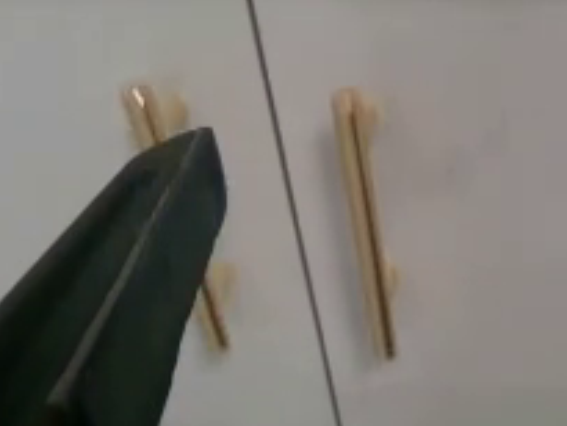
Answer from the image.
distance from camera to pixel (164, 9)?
~359 millimetres
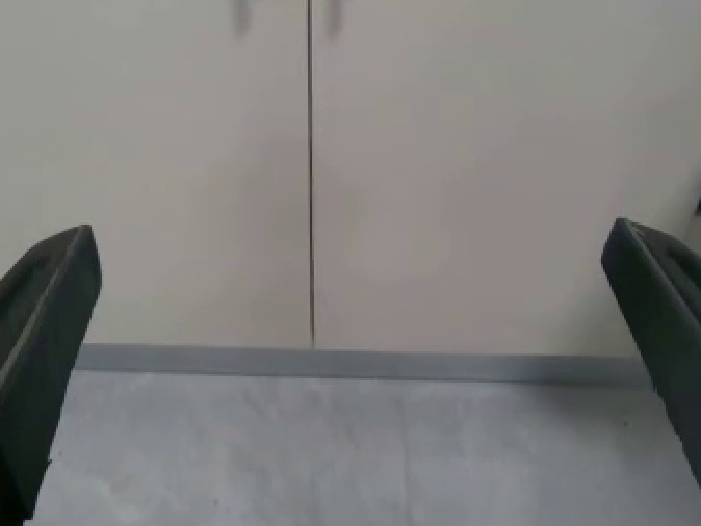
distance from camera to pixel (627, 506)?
~881 millimetres
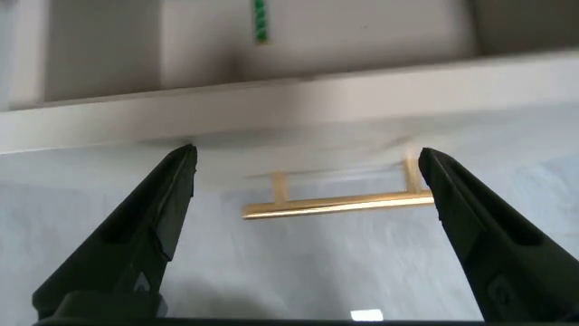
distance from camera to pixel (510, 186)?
~518 millimetres
